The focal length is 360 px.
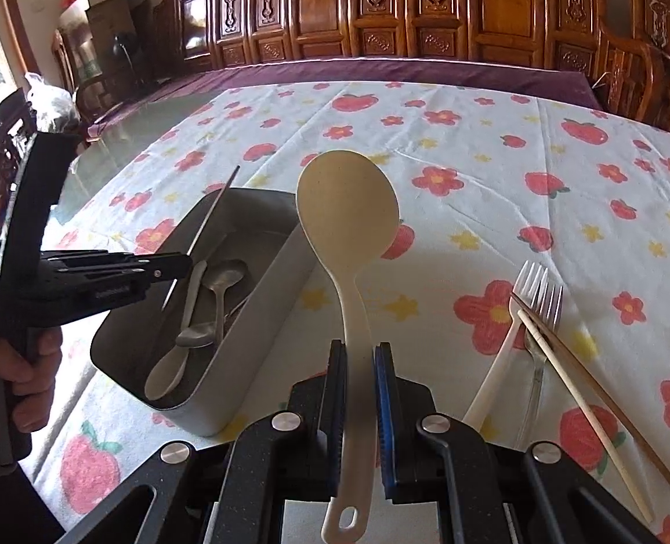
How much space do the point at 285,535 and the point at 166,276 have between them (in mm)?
194

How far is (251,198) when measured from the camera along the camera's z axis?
1.086 feet

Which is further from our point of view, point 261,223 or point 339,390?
point 261,223

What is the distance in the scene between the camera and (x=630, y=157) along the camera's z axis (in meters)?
0.356

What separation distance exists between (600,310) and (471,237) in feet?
0.443

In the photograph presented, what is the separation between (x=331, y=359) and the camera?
108mm

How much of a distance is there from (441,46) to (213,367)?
123.9cm

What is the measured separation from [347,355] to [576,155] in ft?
1.439

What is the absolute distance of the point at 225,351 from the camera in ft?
0.703

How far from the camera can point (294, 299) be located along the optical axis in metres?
0.292

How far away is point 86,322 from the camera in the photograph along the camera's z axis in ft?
1.058

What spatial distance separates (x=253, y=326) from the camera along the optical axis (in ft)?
0.792

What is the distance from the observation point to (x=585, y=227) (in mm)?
290

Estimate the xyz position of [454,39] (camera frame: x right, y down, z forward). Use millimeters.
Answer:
(393, -791, 978)

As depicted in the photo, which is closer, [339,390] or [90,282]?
[339,390]

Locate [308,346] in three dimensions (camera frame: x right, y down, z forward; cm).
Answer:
(-2.0, 5.6, 26.4)

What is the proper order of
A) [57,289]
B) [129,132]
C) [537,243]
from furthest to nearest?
1. [129,132]
2. [537,243]
3. [57,289]

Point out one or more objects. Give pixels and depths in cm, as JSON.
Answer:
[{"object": "white spoon", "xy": [171, 367], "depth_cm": 24.9}, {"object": "cream rice spoon", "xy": [348, 222], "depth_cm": 16.2}, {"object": "tablecloth", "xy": [478, 153], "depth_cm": 39.8}]
